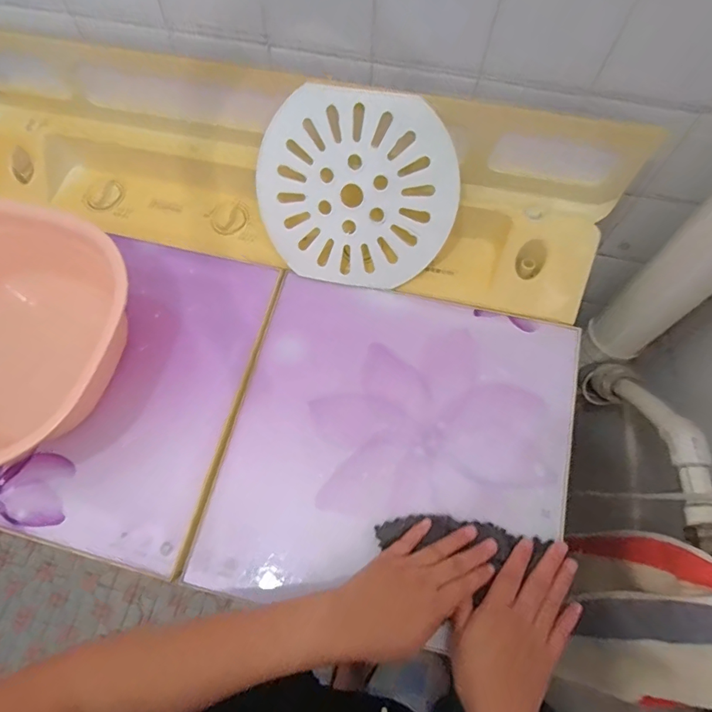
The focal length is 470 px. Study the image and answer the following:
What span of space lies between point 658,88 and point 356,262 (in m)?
0.342

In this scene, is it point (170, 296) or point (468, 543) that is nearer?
point (468, 543)

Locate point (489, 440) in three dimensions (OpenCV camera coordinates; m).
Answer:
(0.142, 0.090, 0.496)

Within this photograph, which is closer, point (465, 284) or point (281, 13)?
point (281, 13)

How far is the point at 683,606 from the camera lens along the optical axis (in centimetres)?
42.1

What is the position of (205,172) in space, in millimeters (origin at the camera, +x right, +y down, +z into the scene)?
(-195, -239, 605)

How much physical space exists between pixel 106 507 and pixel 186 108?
18.68 inches

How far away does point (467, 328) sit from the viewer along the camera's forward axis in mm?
553

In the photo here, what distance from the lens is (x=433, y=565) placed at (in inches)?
17.14

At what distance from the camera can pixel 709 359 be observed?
0.621 m

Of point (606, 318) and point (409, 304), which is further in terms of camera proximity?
point (606, 318)

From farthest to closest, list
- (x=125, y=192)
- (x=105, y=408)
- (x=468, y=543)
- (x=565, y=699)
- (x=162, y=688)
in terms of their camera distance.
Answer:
(x=565, y=699)
(x=125, y=192)
(x=105, y=408)
(x=468, y=543)
(x=162, y=688)

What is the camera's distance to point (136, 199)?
2.040ft

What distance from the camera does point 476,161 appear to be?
1.724 ft

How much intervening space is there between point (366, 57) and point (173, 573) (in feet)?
1.831

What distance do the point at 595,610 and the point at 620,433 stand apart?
0.352m

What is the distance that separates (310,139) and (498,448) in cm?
39.0

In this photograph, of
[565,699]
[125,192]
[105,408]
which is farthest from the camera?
[565,699]

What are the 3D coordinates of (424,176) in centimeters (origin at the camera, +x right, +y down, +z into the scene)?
(7.5, -19.5, 50.9)

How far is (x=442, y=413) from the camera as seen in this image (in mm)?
517

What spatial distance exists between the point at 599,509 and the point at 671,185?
0.481 metres

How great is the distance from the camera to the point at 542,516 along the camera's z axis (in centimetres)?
47.1

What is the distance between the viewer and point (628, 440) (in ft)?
2.484
